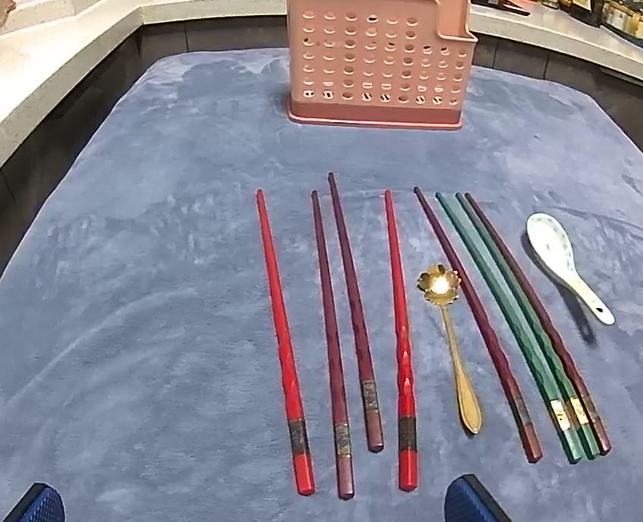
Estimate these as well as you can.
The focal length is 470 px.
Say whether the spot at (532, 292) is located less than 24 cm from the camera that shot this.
no

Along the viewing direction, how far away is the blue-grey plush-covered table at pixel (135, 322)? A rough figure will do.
Depth: 27 cm.

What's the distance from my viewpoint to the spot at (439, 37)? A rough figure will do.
Roughly 41 cm.

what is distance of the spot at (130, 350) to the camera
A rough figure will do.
Depth: 26 cm.

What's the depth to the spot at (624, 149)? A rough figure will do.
52 cm from the camera.

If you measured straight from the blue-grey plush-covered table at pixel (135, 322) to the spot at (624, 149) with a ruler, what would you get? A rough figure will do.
Roughly 62 cm in a straight line.

